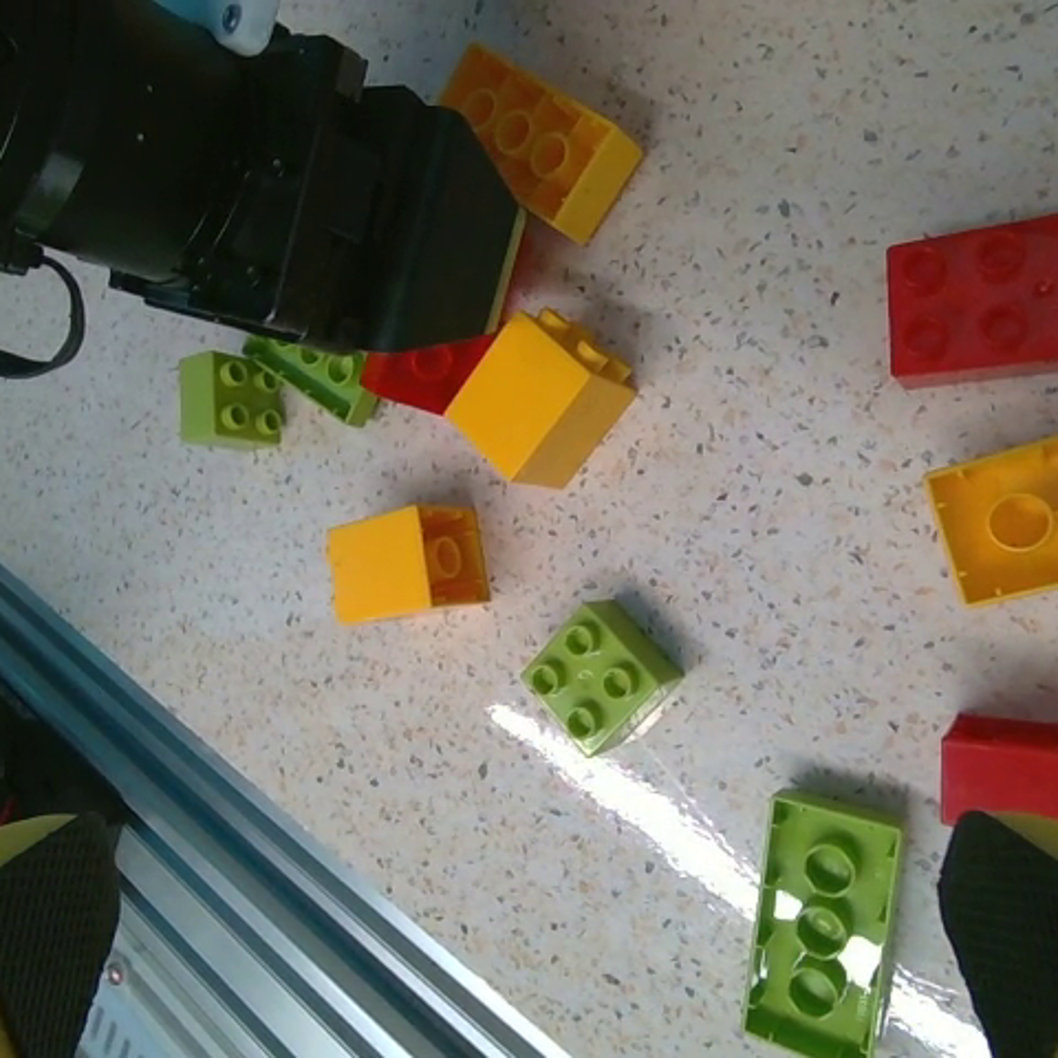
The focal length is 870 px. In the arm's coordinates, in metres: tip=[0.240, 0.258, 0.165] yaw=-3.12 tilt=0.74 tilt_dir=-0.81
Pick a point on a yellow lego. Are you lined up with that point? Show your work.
Yellow lego: at (567, 164)
Where the gripper would land if lowered vertically: (834, 698)
Error right in the picture ≈ -0.063 m
Error up in the picture ≈ 0.150 m
Picture right, in the arm's axes = (cos(yaw), sin(yaw)) = (cos(-3.12), sin(-3.12)) = (-1.000, -0.022)
Picture up, in the arm's axes = (-sin(yaw), cos(yaw)) = (0.022, -1.000)
Move = error right × picture right + error up × picture up = -0.063 × (-1.000, -0.022) + 0.150 × (0.022, -1.000) = (0.066, -0.149) m
Goal = tip + move = (0.240, 0.258) + (0.066, -0.149) = (0.306, 0.109) m
Distance to move = √(0.066² + (-0.149)²) = 0.163 m
Lined up (within 0.02 m)? 0.163 ≥ 0.02, so no
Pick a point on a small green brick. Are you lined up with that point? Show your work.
Small green brick: at (602, 677)
Where the gripper would land if lowered vertically: (834, 698)
Error right in the picture ≈ -0.057 m
Error up in the picture ≈ 0.005 m
Picture right, in the arm's axes = (cos(yaw), sin(yaw)) = (cos(-3.12), sin(-3.12)) = (-1.000, -0.022)
Picture up, in the arm's axes = (-sin(yaw), cos(yaw)) = (0.022, -1.000)
Move = error right × picture right + error up × picture up = -0.057 × (-1.000, -0.022) + 0.005 × (0.022, -1.000) = (0.057, -0.004) m
Goal = tip + move = (0.240, 0.258) + (0.057, -0.004) = (0.297, 0.254) m
Distance to move = √(0.057² + (-0.004)²) = 0.057 m
Lined up (within 0.02 m)? 0.057 ≥ 0.02, so no
